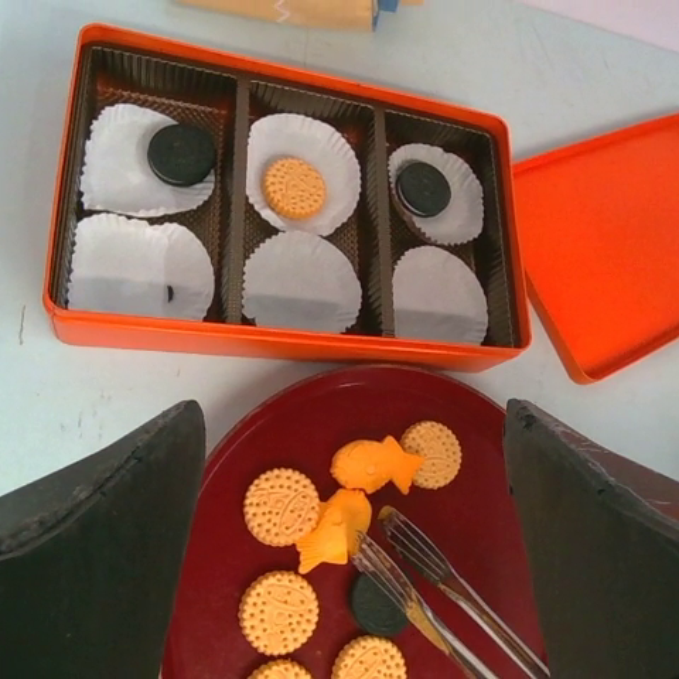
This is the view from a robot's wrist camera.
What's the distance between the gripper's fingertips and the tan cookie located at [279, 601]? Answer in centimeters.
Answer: The fingertips are 26.8 cm from the tan cookie located at [279, 601].
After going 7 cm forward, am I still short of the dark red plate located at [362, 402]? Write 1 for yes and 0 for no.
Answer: 1
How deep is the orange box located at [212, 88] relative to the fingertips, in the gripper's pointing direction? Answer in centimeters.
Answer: 33.8 cm in the pointing direction.
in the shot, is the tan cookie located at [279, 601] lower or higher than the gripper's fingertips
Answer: The tan cookie located at [279, 601] is lower in the shot.
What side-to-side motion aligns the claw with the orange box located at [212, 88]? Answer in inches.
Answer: My estimate is 4.1 in left.
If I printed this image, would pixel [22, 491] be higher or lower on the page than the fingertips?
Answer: In the image, pixel [22, 491] appears lower than the fingertips.
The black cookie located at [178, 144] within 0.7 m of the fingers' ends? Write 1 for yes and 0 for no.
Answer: 1
